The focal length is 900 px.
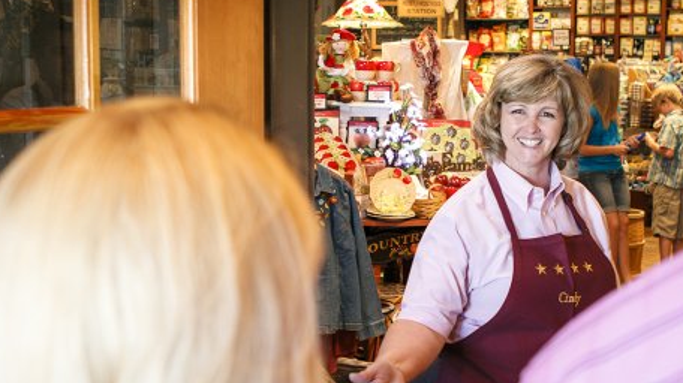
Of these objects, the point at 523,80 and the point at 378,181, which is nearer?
the point at 523,80

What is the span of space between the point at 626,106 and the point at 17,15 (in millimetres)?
9323

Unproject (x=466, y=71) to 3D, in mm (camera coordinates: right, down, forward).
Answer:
(986, -950, 7005)

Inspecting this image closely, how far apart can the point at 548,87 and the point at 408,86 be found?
3071mm

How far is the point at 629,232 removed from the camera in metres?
6.66

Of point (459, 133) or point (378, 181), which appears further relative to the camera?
point (459, 133)

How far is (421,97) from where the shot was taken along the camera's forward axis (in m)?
6.27

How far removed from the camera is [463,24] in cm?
1446

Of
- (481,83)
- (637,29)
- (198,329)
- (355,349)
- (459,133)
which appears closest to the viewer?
(198,329)

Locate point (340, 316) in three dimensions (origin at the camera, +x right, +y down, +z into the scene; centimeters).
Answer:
(0, 52, 378)

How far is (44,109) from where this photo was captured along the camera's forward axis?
1.71 m

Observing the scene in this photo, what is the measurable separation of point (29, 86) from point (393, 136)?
3.37 metres

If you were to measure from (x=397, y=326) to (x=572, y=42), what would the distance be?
474 inches

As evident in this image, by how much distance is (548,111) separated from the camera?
2.45 metres

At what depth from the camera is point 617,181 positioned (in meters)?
6.42

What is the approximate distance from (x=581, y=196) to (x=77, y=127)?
1.89 m

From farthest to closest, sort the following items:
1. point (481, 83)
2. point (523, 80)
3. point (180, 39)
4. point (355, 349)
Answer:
point (481, 83) > point (355, 349) > point (523, 80) > point (180, 39)

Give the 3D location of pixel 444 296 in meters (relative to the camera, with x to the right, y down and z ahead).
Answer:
(0.25, 0.25, 2.16)

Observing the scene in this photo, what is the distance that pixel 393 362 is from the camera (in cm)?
197

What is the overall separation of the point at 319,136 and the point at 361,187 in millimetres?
405

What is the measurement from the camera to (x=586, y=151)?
621 centimetres

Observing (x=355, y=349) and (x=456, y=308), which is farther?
(x=355, y=349)

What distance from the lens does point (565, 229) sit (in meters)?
2.33
